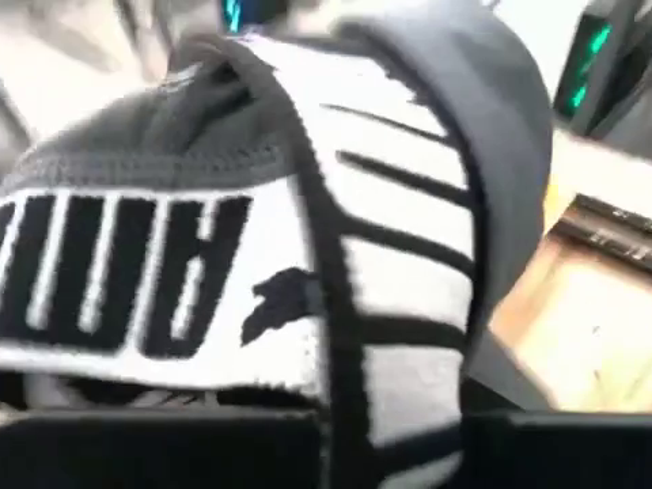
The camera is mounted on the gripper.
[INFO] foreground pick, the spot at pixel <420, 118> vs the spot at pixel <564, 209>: the spot at pixel <420, 118>
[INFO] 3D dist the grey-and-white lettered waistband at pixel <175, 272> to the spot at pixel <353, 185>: 3.1 centimetres
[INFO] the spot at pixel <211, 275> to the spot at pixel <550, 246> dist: 53.7 centimetres
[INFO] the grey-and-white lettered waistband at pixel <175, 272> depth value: 6.9 centimetres
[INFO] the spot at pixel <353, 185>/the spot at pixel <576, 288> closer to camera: the spot at pixel <353, 185>
